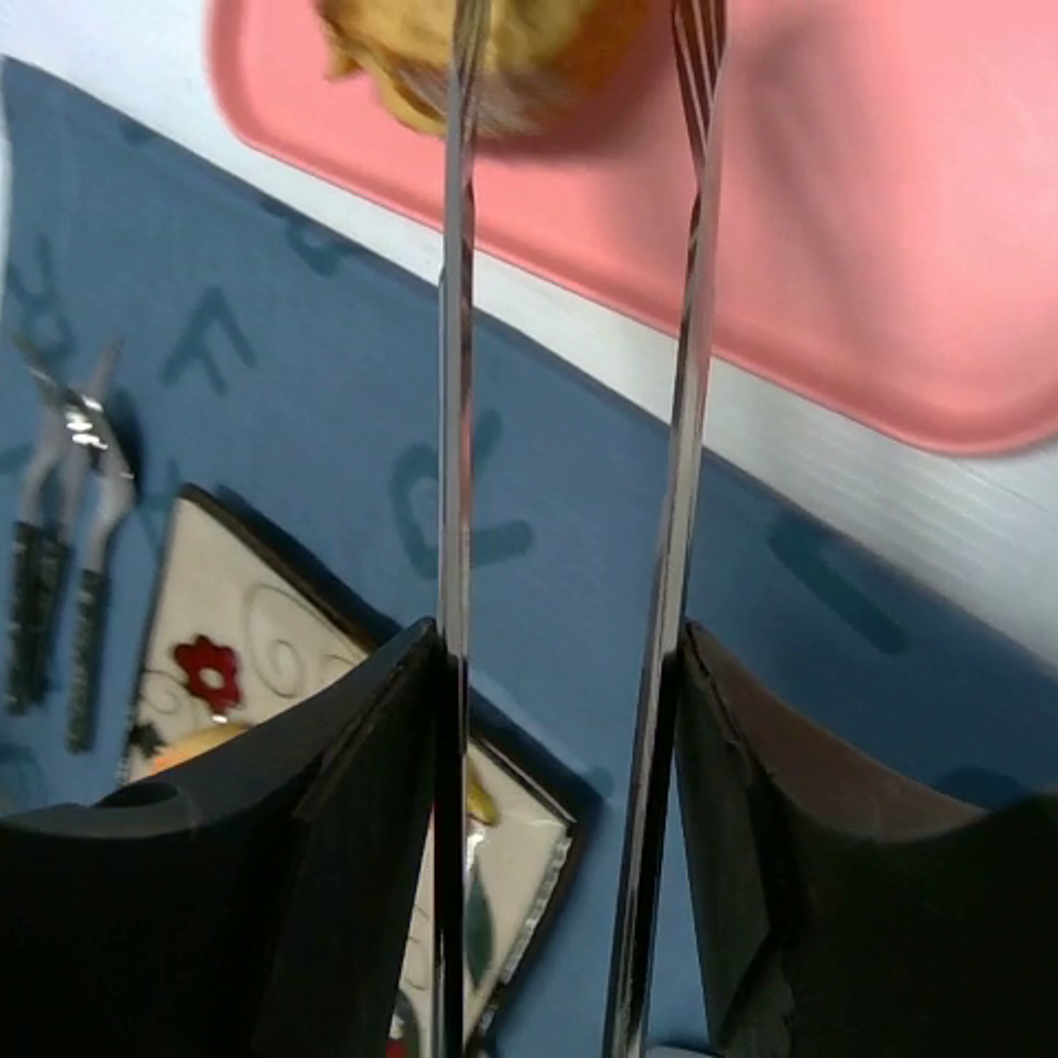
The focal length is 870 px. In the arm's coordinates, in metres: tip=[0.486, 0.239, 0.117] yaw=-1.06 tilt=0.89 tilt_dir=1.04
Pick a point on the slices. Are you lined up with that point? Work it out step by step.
Slices: at (534, 54)
Where the gripper would land, going straight down: (757, 562)
Offset right in the image ≈ -0.037 m
Offset up in the image ≈ 0.116 m
Image right, in the arm's axes = (cos(yaw), sin(yaw)) = (cos(-1.06), sin(-1.06)) = (0.489, -0.872)
Image up, in the arm's axes = (-sin(yaw), cos(yaw)) = (0.872, 0.489)
Move = offset right × image right + offset up × image up = -0.037 × (0.489, -0.872) + 0.116 × (0.872, 0.489) = (0.083, 0.089) m
New position = tip + move = (0.486, 0.239) + (0.083, 0.089) = (0.569, 0.328) m
Length of the move = √(0.083² + 0.089²) = 0.122 m
Lined up (within 0.02 m)? 0.122 ≥ 0.02, so no
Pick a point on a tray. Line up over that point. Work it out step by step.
Tray: at (929, 199)
Where the gripper would land, going straight down: (757, 562)
Offset right in the image ≈ 0.038 m
Offset up in the image ≈ 0.086 m
Image right, in the arm's axes = (cos(yaw), sin(yaw)) = (cos(-1.06), sin(-1.06)) = (0.489, -0.872)
Image up, in the arm's axes = (-sin(yaw), cos(yaw)) = (0.872, 0.489)
Move = offset right × image right + offset up × image up = 0.038 × (0.489, -0.872) + 0.086 × (0.872, 0.489) = (0.094, 0.009) m
New position = tip + move = (0.486, 0.239) + (0.094, 0.009) = (0.580, 0.248) m
Length of the move = √(0.094² + 0.009²) = 0.094 m
Lined up to begin with (within 0.02 m)? 0.094 ≥ 0.02, so no
